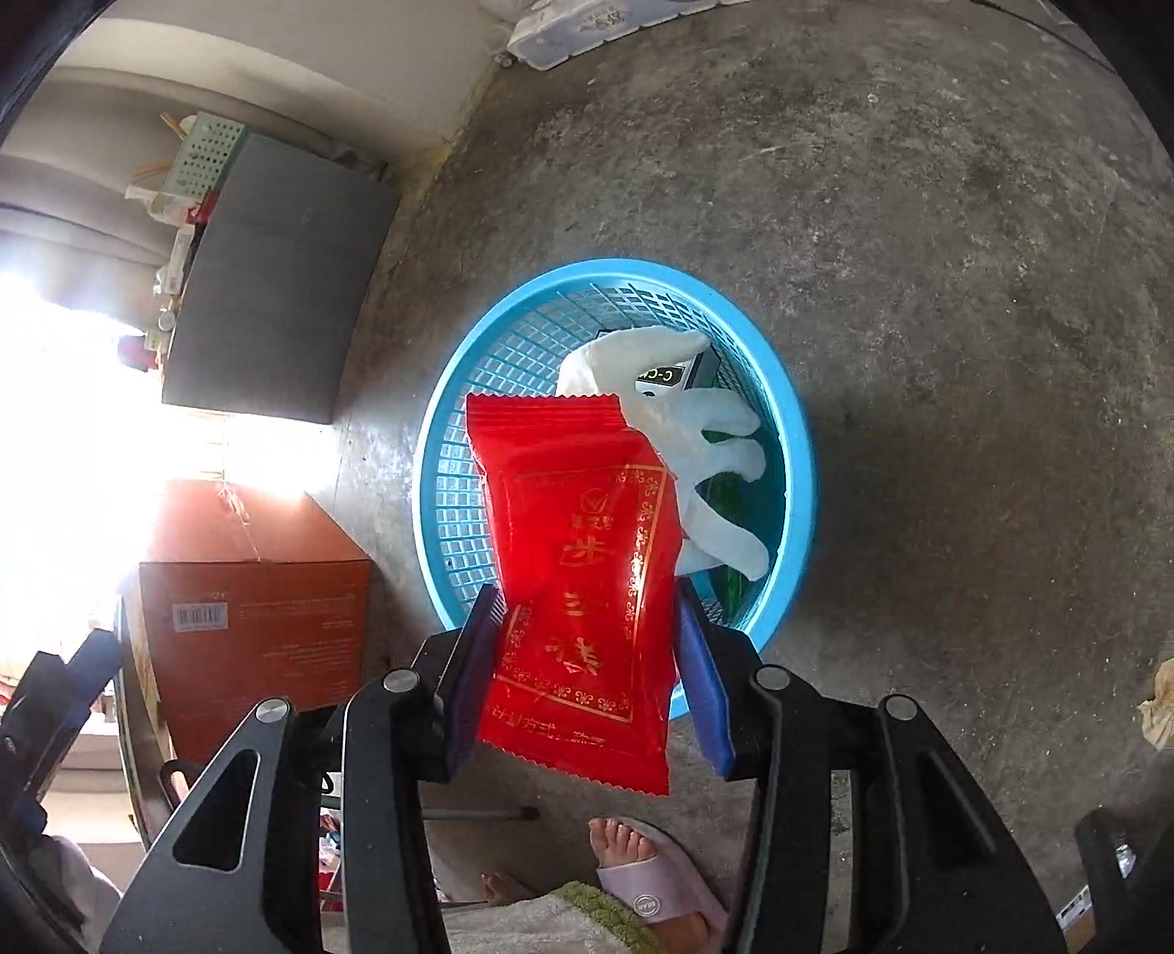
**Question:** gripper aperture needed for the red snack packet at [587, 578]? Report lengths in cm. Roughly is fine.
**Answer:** I'd estimate 4 cm.

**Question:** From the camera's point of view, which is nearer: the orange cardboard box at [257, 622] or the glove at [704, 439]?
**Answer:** The glove is closest.

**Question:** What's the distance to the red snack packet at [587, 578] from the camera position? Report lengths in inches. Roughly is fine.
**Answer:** 4 in, roughly.

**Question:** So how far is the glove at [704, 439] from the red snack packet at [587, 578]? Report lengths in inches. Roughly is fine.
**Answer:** I get 6 in.

